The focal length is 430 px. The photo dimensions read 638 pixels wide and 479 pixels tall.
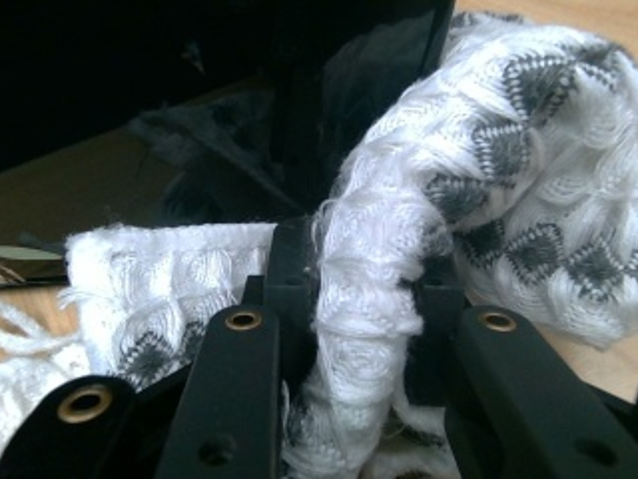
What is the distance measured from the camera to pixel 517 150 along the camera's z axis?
72mm

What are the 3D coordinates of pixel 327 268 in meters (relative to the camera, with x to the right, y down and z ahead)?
(0.002, 0.005, 0.077)

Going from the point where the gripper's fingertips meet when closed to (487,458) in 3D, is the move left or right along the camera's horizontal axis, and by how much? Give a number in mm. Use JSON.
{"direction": "right", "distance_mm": 19}

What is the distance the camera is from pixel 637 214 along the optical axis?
0.256 ft

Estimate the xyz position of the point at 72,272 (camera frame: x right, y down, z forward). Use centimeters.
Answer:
(-5.5, 0.7, 9.6)

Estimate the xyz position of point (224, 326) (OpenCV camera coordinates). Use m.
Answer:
(-0.015, 0.014, 0.070)

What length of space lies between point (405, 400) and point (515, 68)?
6.0cm

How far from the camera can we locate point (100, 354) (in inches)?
3.48

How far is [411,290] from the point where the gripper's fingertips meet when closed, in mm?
38

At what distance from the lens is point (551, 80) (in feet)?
0.22

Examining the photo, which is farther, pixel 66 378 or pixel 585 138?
pixel 66 378

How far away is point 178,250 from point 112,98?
35 mm

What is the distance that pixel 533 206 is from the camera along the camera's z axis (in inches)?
3.20

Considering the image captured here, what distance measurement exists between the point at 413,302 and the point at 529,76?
0.04 meters

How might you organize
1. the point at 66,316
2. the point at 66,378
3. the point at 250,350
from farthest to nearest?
the point at 66,316 > the point at 66,378 > the point at 250,350

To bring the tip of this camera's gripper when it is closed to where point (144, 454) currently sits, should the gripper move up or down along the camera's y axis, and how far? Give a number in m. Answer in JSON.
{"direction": "down", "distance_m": 0.024}

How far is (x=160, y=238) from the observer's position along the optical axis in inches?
3.75

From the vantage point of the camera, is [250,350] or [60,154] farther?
[60,154]

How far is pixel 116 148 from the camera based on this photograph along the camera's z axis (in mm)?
101

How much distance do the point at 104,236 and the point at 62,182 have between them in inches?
0.93

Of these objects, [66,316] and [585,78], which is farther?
[66,316]

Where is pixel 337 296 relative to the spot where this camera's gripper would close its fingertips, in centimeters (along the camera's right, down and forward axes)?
(-0.3, 0.3, -3.9)

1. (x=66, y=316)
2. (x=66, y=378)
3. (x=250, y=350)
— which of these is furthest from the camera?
(x=66, y=316)

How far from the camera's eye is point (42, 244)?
4.33 inches

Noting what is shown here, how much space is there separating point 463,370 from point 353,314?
20 mm

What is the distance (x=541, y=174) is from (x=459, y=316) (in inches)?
1.15

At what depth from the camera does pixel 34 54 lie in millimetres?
82
